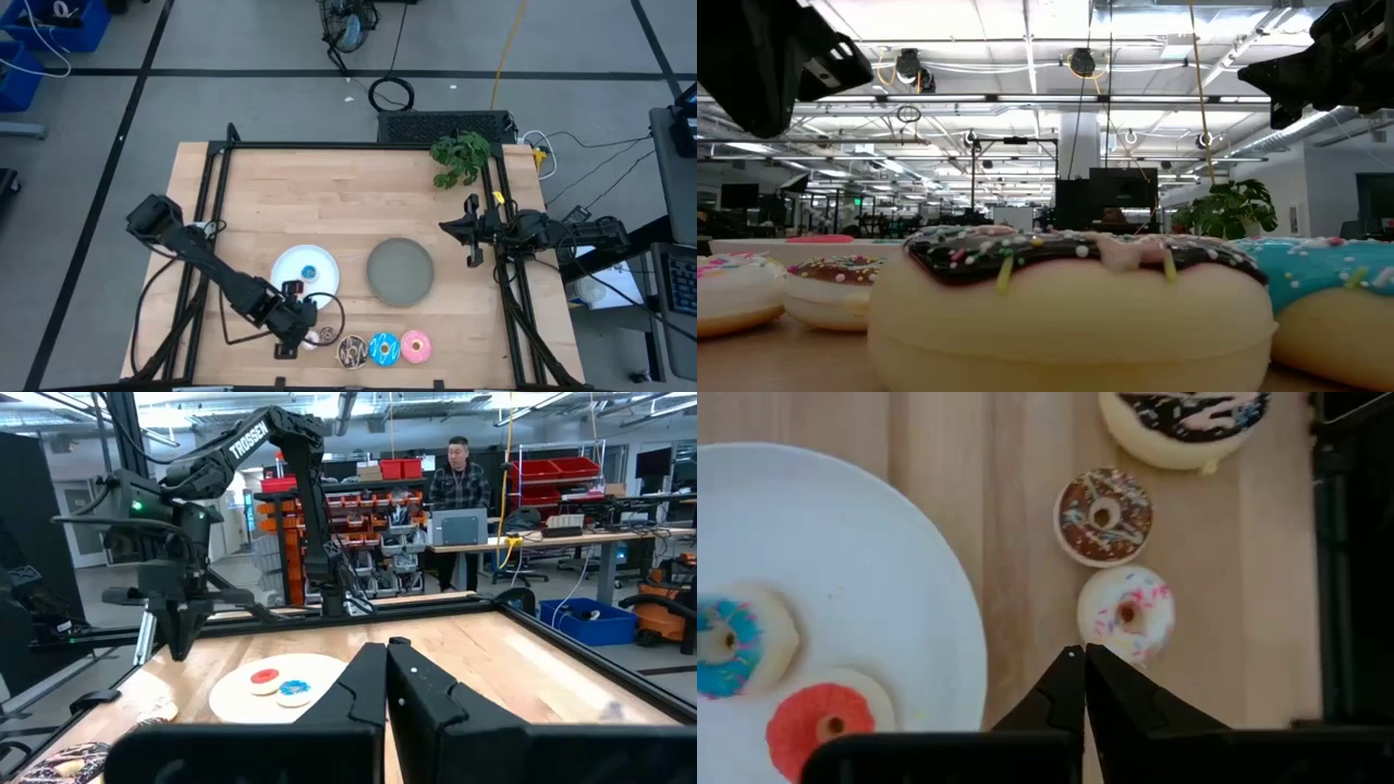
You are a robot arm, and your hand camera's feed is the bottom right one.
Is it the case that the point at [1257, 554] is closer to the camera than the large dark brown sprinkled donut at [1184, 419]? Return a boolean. False
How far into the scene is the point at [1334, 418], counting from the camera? 7.2 inches
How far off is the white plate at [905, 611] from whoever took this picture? 6.0 inches
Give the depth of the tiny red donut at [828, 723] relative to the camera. 5.6 inches
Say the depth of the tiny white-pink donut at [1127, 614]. 6.6 inches
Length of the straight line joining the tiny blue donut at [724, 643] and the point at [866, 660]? 2.2 inches
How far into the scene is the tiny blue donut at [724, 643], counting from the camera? 5.7 inches
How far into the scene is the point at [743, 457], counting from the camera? 6.0 inches
